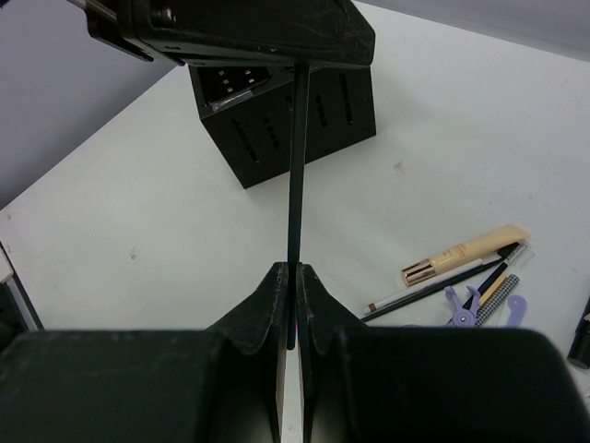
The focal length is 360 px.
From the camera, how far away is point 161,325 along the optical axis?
16.15 inches

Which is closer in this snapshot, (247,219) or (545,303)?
(545,303)

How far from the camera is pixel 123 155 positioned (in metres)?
0.584

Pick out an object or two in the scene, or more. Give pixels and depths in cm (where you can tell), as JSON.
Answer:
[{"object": "pencil", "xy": [296, 167], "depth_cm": 14.5}, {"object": "black mesh box", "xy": [277, 119]}]

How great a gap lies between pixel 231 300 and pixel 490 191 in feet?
1.008

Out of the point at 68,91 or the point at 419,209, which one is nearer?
the point at 419,209

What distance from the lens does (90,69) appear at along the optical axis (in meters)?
0.613

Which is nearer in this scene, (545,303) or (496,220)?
(545,303)

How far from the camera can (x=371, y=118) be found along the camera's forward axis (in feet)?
1.452

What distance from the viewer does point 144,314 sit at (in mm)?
424

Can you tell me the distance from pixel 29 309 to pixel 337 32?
53.1 centimetres

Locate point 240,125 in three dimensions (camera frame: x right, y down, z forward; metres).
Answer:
(-0.056, -0.102, 0.395)

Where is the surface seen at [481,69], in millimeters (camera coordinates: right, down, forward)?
(255, -202, 482)

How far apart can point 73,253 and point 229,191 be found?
0.778ft

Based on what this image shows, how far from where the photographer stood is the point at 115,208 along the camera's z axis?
1.730 ft

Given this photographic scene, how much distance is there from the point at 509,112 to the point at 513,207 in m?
0.137

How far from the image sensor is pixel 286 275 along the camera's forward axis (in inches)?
5.15

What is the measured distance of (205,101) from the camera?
15.36 inches
